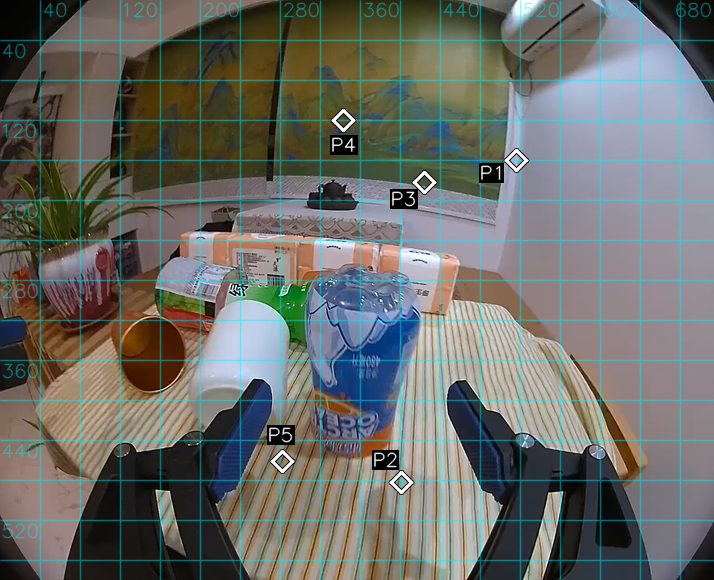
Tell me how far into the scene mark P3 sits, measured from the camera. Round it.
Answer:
approximately 1.5 meters
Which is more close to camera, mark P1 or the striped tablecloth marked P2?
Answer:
the striped tablecloth marked P2
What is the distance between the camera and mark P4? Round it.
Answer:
approximately 1.4 meters
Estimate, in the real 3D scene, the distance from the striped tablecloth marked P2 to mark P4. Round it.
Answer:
approximately 1.8 meters
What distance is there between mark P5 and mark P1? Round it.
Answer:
approximately 1.9 meters
